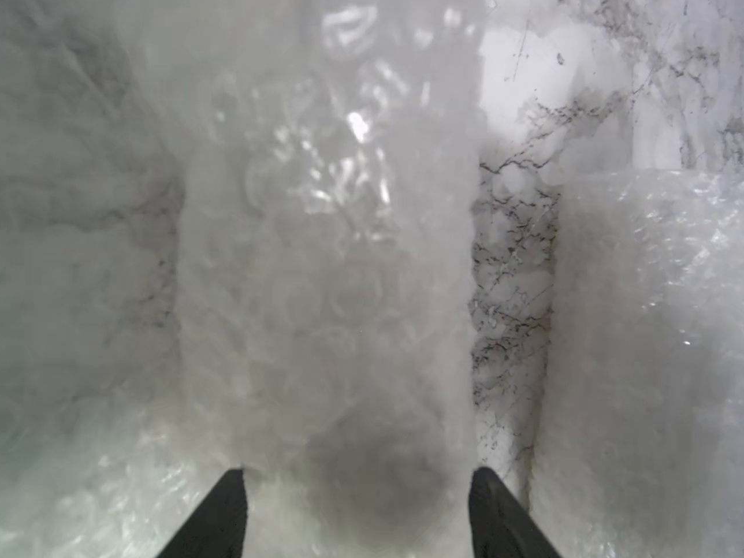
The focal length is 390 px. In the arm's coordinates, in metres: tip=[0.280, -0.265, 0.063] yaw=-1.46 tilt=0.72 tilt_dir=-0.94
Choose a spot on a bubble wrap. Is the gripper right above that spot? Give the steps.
Bubble wrap: pixel (679, 251)
Where the gripper would land: (261, 407)
Offset right in the image ≈ 0.176 m
Offset up in the image ≈ 0.046 m
Image right, in the arm's axes = (cos(yaw), sin(yaw)) = (cos(-1.46), sin(-1.46)) = (0.111, -0.994)
Image up, in the arm's axes = (-sin(yaw), cos(yaw)) = (0.994, 0.111)
Move = offset right × image right + offset up × image up = 0.176 × (0.111, -0.994) + 0.046 × (0.994, 0.111) = (0.065, -0.170) m
Target = tip + move = (0.280, -0.265) + (0.065, -0.170) = (0.345, -0.435) m
Length of the move = √(0.065² + (-0.170)²) = 0.182 m
Lined up (within 0.02 m)? 0.182 ≥ 0.02, so no
